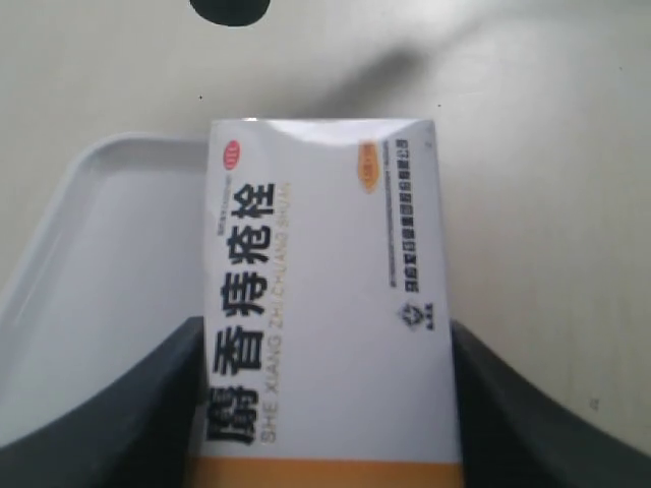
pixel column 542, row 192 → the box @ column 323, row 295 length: 182mm
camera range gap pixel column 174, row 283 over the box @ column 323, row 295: 136mm
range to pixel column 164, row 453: 83mm
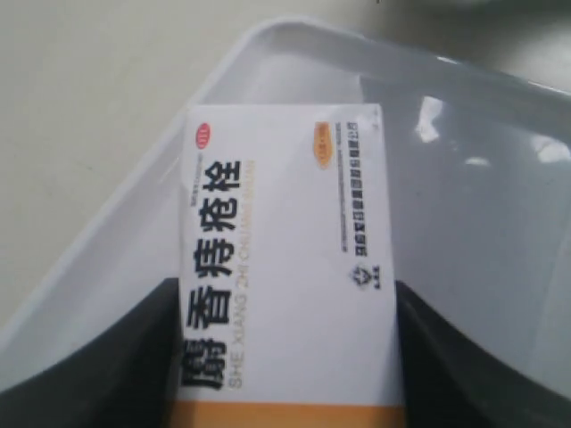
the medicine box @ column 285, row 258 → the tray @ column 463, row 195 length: 122mm
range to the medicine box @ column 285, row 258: 101mm
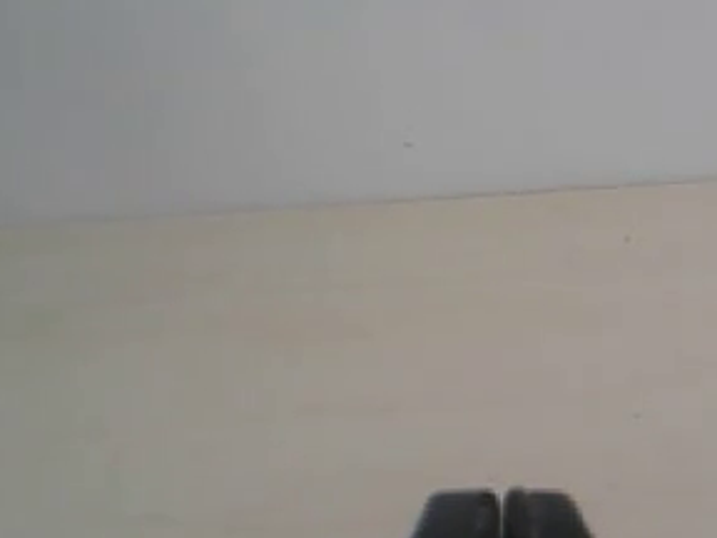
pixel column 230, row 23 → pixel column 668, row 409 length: 297mm
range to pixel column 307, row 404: 515mm
